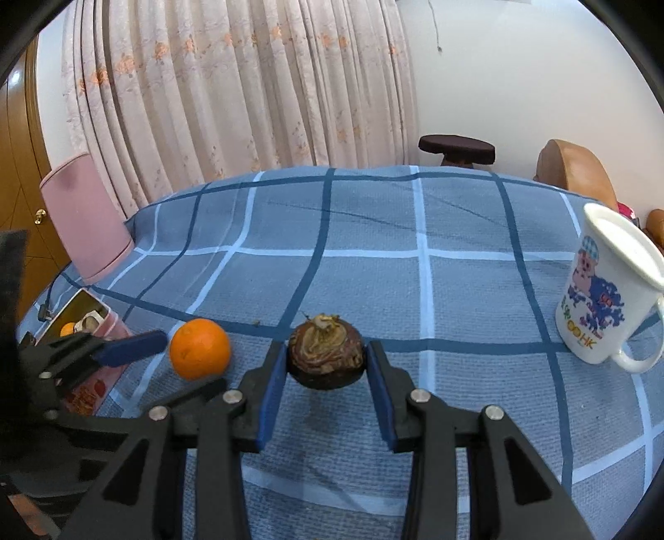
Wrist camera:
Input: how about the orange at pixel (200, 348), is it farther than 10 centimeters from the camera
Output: Yes.
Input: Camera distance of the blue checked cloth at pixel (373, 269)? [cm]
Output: Estimated at 22.5 centimeters.
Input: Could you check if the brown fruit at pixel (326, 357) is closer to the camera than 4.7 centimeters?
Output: No.
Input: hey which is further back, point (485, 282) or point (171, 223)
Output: That would be point (171, 223).
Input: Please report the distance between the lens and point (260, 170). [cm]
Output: About 118.5 centimeters from the camera.
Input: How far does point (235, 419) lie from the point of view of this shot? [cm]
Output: Looks like 6.9 centimeters.
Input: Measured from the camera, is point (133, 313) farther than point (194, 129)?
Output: No.
